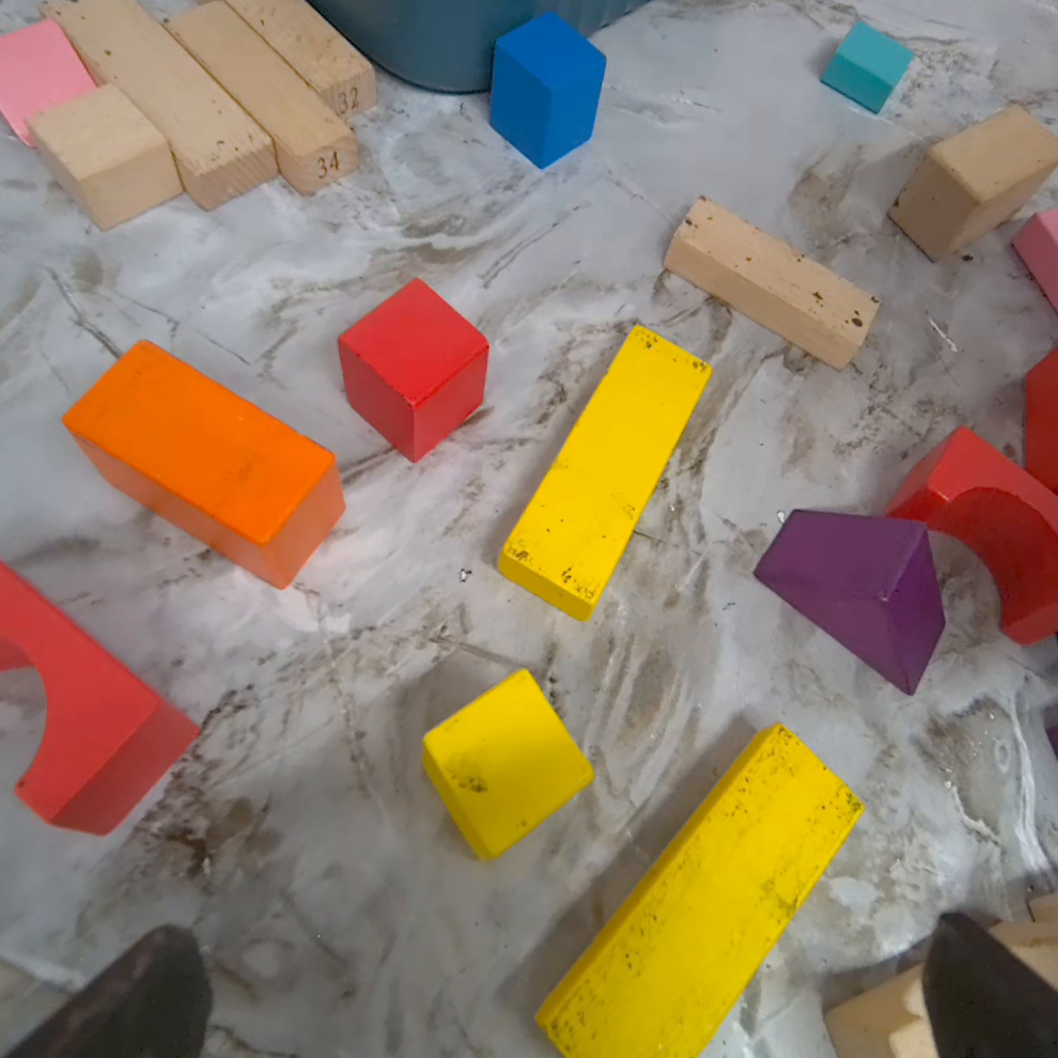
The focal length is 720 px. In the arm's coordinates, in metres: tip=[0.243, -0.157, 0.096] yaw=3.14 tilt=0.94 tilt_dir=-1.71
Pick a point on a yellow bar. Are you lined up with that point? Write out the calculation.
Yellow bar: at (638, 1008)
Spot straight below the gripper: (503, 942)
Error right in the image ≈ 0.028 m
Error up in the image ≈ -0.012 m
Image right, in the arm's axes = (cos(yaw), sin(yaw)) = (cos(3.14), sin(3.14)) = (-1.000, 0.002)
Image up, in the arm's axes = (-sin(yaw), cos(yaw)) = (-0.002, -1.000)
Move = error right · image right + error up · image up = 0.028 · (-1.000, 0.002) + (-0.012) · (-0.002, -1.000) = (-0.028, 0.012) m
New position = tip + move = (0.243, -0.157) + (-0.028, 0.012) = (0.215, -0.145) m
Distance to move = √((-0.028)² + 0.012²) = 0.030 m
Lined up (within 0.02 m)? 0.030 ≥ 0.02, so no
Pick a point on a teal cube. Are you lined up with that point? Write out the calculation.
Teal cube: at (867, 67)
Spot straight below the gripper: (503, 942)
Error right in the image ≈ 0.141 m
Error up in the image ≈ 0.305 m
Image right, in the arm's axes = (cos(yaw), sin(yaw)) = (cos(3.14), sin(3.14)) = (-1.000, 0.002)
Image up, in the arm's axes = (-sin(yaw), cos(yaw)) = (-0.002, -1.000)
Move = error right · image right + error up · image up = 0.141 · (-1.000, 0.002) + 0.305 · (-0.002, -1.000) = (-0.142, -0.305) m
New position = tip + move = (0.243, -0.157) + (-0.142, -0.305) = (0.101, -0.462) m
Distance to move = √((-0.142)² + (-0.305)²) = 0.336 m
Lined up (within 0.02 m)? 0.336 ≥ 0.02, so no
